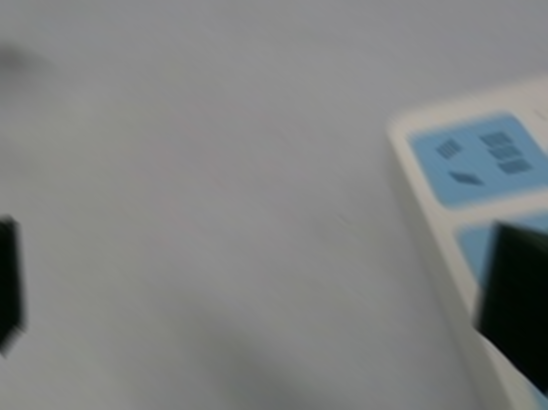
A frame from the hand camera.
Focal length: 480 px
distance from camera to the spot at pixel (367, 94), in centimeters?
23.6

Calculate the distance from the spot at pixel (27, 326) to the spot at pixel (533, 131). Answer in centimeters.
20.5

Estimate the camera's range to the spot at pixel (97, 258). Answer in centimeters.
20.8

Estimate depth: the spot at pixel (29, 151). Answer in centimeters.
27.4

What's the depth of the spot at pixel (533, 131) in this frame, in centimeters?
16.4

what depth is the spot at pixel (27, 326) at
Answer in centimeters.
19.2

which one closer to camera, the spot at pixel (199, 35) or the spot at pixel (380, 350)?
spot at pixel (380, 350)

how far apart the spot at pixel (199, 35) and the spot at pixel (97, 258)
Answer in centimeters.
17.3

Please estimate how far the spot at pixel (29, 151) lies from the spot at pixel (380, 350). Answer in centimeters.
23.1

